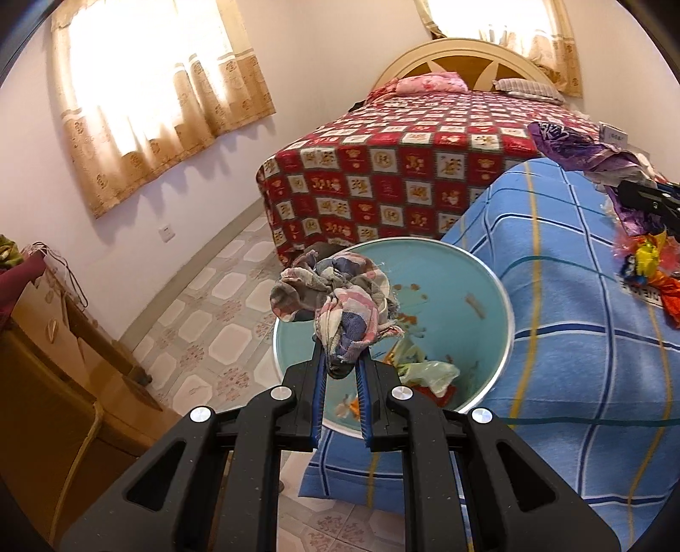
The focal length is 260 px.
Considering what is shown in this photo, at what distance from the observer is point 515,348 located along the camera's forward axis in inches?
7.37

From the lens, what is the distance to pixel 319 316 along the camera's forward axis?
0.118 metres

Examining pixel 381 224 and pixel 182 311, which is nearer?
pixel 381 224

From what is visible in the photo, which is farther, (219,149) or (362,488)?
(219,149)

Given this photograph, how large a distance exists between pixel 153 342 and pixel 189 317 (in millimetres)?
284

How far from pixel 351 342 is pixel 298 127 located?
2509mm

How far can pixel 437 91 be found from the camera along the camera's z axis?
153.2 centimetres

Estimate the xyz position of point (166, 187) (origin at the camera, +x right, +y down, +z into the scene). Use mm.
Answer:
(-1017, -541, 1225)

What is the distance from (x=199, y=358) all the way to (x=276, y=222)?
2.275ft

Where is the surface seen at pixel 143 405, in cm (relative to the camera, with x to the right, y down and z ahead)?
(-45.8, 29.5, 42.7)

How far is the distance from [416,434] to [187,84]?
179.1cm

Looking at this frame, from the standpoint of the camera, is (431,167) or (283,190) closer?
(431,167)

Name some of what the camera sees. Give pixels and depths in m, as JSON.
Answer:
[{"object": "crumpled checked rag", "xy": [335, 292], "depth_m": 0.128}, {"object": "pale blue bin", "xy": [502, 297], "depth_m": 0.197}]

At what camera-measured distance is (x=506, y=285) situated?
23.0 centimetres

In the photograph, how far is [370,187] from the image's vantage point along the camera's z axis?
2.618 ft

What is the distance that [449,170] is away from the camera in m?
0.634

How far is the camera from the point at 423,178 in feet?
2.269

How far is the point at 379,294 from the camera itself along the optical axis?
0.444 feet
